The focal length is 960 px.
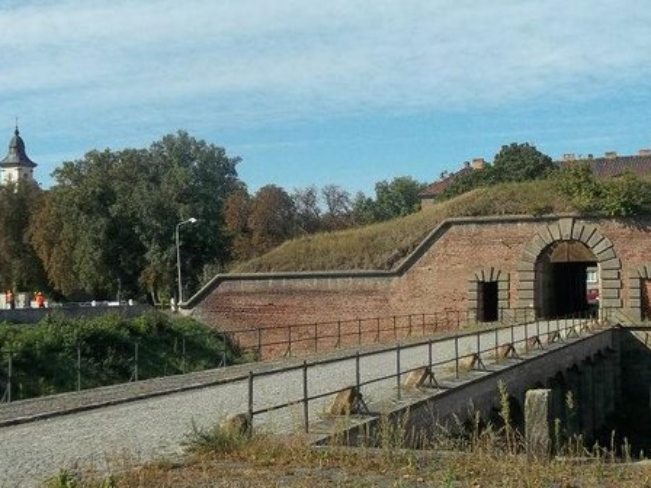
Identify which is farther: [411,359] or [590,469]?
[411,359]

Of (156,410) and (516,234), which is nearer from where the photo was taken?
(156,410)

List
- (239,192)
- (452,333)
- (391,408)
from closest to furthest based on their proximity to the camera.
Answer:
1. (391,408)
2. (452,333)
3. (239,192)

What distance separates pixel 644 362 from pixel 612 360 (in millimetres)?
1817

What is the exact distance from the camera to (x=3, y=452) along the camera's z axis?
11.0 meters

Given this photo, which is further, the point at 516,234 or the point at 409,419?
the point at 516,234

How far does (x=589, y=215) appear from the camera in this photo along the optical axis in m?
33.0

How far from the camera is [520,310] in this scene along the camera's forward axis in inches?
1331

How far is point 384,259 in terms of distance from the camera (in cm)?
3589

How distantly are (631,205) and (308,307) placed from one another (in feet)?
40.2

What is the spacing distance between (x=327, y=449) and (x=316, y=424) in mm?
2089

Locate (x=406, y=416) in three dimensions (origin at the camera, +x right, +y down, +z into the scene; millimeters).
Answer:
(987, 2107, 11737)

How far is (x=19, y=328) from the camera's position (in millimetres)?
26252

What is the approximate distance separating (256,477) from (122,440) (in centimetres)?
351

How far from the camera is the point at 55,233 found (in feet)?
184

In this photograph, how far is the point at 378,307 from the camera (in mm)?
35393

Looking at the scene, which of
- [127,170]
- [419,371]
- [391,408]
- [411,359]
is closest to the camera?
[391,408]

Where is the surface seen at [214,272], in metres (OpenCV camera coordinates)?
(-6.11, 1.56, 52.84)

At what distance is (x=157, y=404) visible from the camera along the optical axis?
51.2 ft

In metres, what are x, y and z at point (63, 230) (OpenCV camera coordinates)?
(-15.00, -0.79, 55.01)

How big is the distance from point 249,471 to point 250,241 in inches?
2182

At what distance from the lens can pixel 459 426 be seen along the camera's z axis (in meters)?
13.3

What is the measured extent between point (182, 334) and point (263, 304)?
572cm
